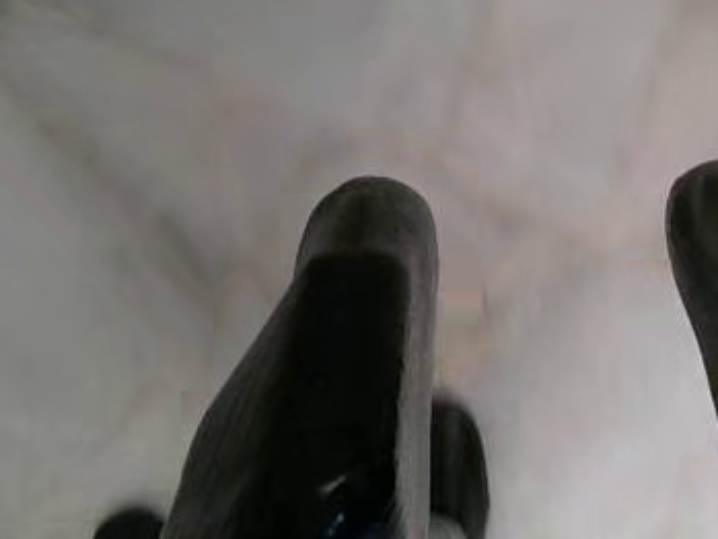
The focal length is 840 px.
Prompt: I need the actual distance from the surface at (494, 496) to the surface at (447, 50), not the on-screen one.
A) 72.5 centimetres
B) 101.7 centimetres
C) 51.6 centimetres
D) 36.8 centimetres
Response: D)

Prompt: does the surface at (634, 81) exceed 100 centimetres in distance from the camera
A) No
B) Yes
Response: A)

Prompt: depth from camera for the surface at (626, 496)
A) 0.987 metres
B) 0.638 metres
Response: B)

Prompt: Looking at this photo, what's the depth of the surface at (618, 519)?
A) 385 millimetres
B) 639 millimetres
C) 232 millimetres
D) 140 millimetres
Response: B)

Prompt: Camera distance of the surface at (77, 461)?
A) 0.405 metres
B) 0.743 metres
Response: B)

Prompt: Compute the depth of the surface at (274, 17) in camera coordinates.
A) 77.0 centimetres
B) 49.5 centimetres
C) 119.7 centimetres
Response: A)

